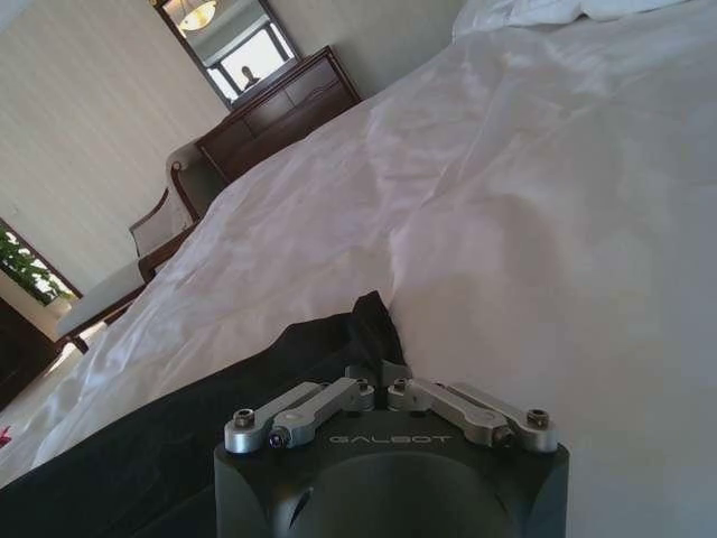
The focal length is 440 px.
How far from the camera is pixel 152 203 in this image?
3.840 metres

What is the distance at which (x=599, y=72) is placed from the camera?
49.1 centimetres

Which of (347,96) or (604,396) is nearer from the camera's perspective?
(604,396)

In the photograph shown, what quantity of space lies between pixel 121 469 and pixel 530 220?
38.5 centimetres

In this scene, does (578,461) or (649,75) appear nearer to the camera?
(578,461)

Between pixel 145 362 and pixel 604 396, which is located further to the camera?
pixel 145 362

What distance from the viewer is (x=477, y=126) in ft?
1.954

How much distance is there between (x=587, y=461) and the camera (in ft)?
0.606

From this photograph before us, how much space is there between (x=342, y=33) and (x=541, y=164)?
129.31 inches

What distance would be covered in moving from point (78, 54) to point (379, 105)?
328.1cm

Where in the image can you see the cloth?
(363, 318)

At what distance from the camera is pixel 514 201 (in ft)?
1.178

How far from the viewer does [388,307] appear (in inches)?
14.48

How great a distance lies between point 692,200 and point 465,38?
1.178m

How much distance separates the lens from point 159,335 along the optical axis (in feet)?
2.016

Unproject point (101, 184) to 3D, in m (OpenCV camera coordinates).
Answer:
(-2.184, -0.766, 3.773)

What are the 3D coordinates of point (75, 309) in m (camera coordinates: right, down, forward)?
(-2.345, 0.314, 3.675)

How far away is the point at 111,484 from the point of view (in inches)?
13.94
